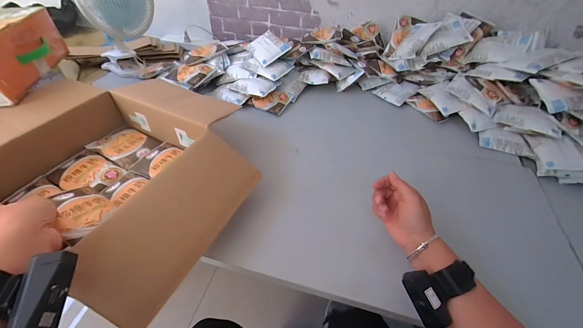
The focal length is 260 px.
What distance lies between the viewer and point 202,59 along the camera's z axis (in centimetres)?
76.9

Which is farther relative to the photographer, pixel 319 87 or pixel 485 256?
pixel 319 87

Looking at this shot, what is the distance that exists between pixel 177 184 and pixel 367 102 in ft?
2.062

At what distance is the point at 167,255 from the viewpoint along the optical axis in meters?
0.364

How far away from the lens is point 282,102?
2.444 ft

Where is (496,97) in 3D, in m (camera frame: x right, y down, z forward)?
(0.501, -0.161, 0.641)

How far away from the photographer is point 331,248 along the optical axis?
50.2cm

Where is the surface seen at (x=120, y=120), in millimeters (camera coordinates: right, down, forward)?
(-400, -103, 616)

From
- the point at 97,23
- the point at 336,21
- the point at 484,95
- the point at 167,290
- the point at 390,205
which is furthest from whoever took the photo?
the point at 336,21

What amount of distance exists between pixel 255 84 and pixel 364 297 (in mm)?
583

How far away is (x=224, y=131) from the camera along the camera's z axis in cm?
65.2

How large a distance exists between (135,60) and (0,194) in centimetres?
56.2

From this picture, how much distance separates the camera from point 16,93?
51.7 cm

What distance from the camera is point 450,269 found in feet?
1.190

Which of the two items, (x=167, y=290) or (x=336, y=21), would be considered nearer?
(x=167, y=290)

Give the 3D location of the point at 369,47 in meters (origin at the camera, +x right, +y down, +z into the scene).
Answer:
(0.246, -0.370, 0.832)

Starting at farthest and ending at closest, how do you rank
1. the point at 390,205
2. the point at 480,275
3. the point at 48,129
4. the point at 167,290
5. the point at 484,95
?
the point at 484,95
the point at 480,275
the point at 48,129
the point at 390,205
the point at 167,290

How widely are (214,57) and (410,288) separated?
0.753m

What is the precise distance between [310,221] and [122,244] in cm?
31.9

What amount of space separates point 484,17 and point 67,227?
42.84 inches

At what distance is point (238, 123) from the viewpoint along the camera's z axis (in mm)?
677

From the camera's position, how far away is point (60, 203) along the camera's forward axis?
0.398 m

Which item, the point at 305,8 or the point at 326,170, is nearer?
the point at 326,170
